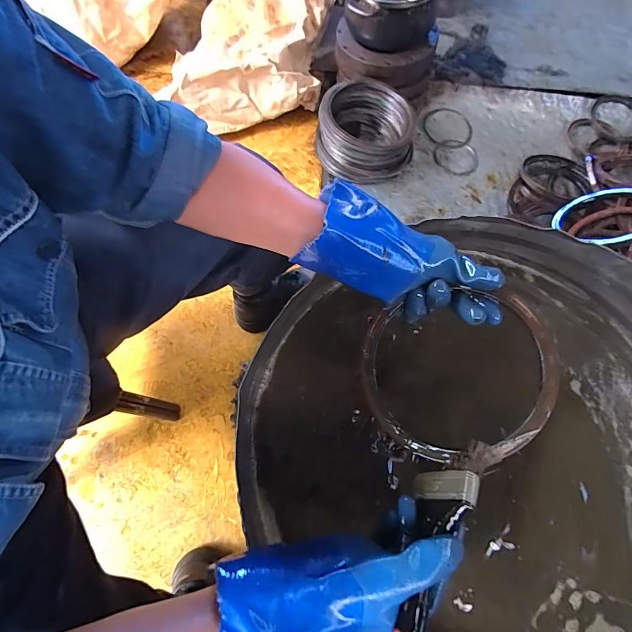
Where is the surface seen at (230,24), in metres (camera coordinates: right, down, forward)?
(-0.212, -0.721, 0.916)

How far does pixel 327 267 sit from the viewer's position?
365mm

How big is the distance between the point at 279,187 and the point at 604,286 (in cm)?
46.8

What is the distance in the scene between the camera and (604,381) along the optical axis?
0.51 metres

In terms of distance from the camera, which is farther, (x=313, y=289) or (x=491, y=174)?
(x=491, y=174)

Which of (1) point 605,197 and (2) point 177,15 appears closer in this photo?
(1) point 605,197

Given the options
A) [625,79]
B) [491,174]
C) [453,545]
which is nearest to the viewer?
[453,545]

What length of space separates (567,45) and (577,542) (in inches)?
57.78

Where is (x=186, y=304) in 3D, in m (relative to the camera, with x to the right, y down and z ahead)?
(-0.296, -0.027, 0.849)

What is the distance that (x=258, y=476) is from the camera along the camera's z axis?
0.45 m

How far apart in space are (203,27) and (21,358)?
3.242 feet

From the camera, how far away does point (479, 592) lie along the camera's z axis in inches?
16.51

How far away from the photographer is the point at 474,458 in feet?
1.20

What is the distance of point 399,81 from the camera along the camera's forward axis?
2.976 feet

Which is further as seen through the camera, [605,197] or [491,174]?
[491,174]

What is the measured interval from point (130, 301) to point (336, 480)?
0.34 m

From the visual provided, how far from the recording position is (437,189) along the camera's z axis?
0.98m

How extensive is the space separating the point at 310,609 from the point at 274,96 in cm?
101.3

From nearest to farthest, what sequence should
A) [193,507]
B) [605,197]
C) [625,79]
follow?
1. [193,507]
2. [605,197]
3. [625,79]

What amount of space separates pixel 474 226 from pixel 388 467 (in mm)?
333

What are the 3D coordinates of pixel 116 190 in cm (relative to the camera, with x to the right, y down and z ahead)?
(-15.7, -9.9, 29.2)

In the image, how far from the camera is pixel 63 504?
0.40 metres

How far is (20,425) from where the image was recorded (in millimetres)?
230
